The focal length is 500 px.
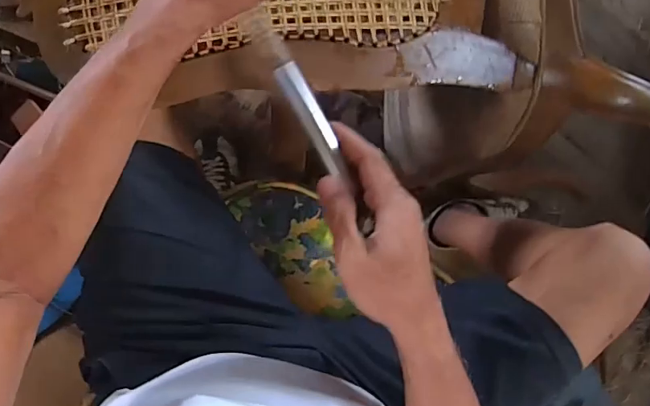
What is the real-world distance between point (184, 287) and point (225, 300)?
0.042 meters

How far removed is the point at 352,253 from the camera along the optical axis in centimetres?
33.6

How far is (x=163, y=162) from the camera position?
0.492 meters

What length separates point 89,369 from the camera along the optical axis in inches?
18.46

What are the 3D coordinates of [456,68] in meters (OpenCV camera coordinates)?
(0.139, -0.134, 0.479)

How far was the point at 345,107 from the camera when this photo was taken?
3.094 ft

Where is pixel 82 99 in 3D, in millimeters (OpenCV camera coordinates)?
(-140, -65, 264)

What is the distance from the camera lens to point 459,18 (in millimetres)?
459

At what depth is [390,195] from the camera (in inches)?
13.37

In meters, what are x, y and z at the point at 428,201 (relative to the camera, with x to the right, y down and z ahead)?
(0.185, -0.005, 0.866)

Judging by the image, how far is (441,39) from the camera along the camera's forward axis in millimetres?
465

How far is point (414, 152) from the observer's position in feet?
2.387

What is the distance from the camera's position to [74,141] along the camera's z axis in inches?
10.40

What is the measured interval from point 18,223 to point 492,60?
0.457m
